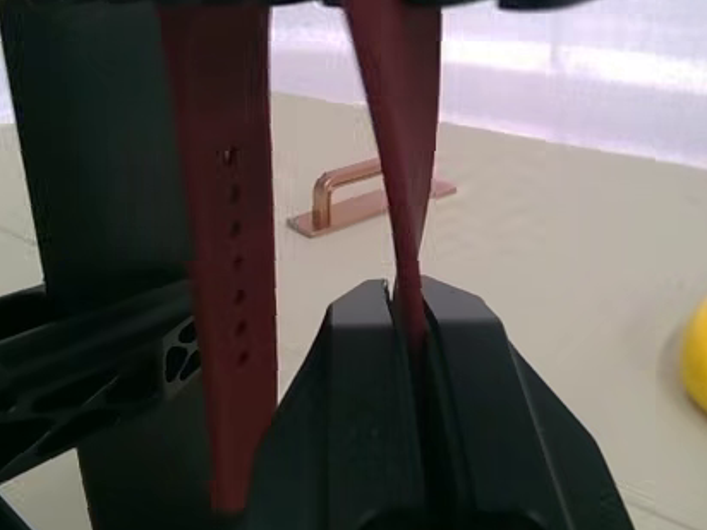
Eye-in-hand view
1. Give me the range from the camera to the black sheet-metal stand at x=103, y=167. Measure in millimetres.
Close to 115 millimetres.
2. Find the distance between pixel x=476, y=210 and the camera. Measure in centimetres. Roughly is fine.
The camera is 46 centimetres from pixel x=476, y=210.
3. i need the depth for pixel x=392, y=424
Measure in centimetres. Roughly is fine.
Roughly 6 centimetres from the viewpoint.
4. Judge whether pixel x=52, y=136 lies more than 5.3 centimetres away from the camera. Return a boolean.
true
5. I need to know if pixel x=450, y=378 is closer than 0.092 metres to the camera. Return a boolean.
true
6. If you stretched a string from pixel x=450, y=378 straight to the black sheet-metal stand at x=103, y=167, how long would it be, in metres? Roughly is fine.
Close to 0.08 metres.
